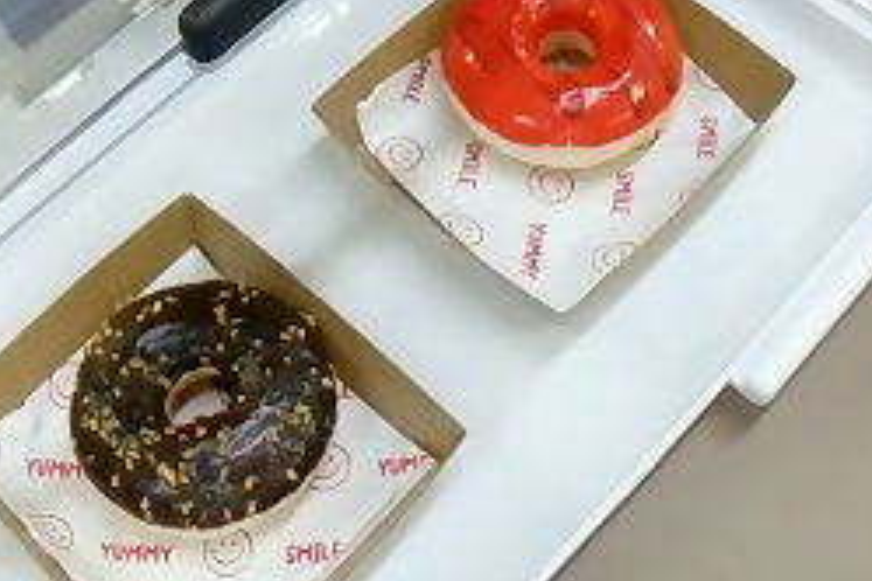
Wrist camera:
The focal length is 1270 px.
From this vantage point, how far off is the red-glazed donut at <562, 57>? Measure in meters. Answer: About 0.510 meters.
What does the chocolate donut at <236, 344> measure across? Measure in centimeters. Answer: About 9.2 centimeters.
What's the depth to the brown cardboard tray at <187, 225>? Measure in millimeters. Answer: About 467 millimeters.
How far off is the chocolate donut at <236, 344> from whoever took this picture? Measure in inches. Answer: About 17.2 inches.
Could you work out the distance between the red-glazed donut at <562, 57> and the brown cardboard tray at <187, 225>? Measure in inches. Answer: About 6.6 inches.
